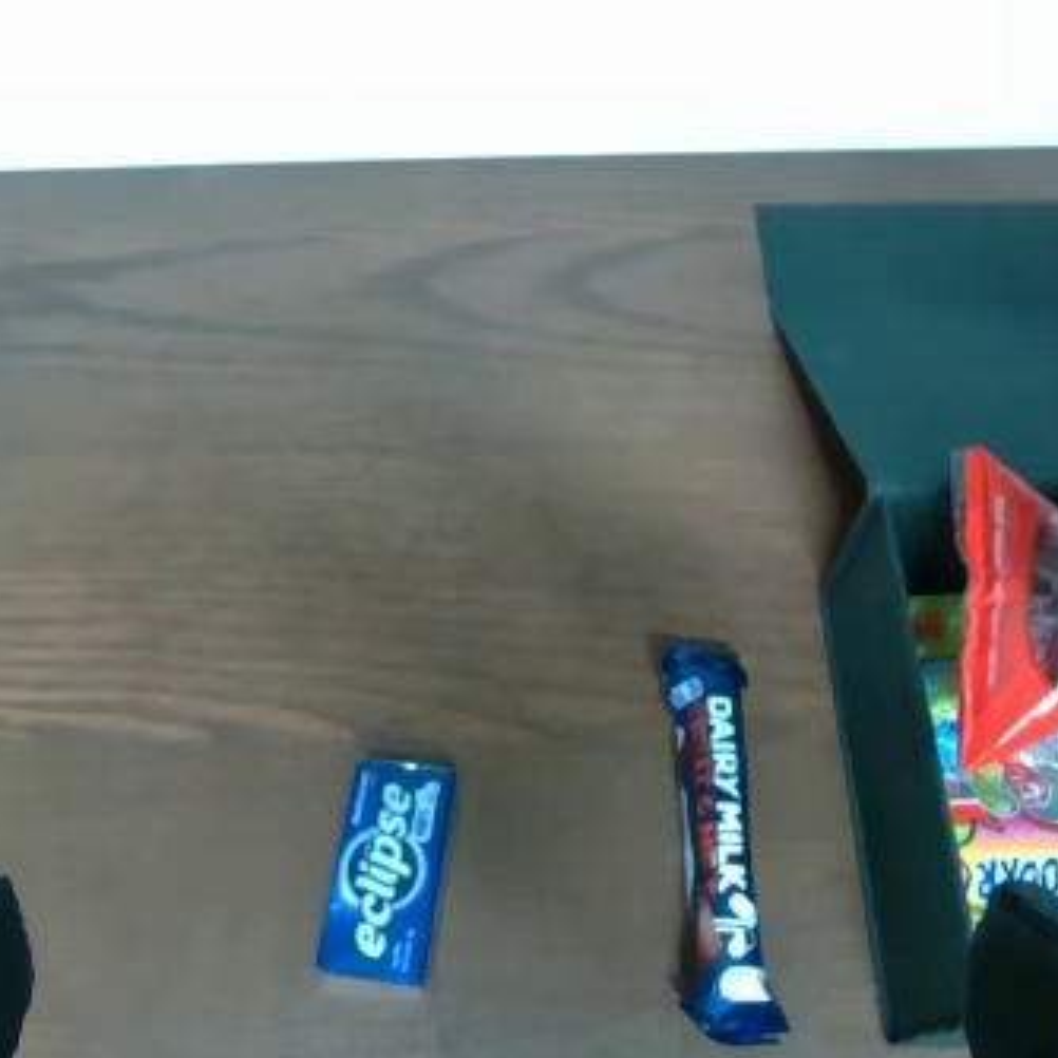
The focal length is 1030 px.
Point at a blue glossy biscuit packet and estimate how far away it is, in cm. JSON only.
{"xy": [723, 983], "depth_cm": 34.8}
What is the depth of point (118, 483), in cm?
49.1
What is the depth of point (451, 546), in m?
0.467
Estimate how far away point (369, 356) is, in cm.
52.4
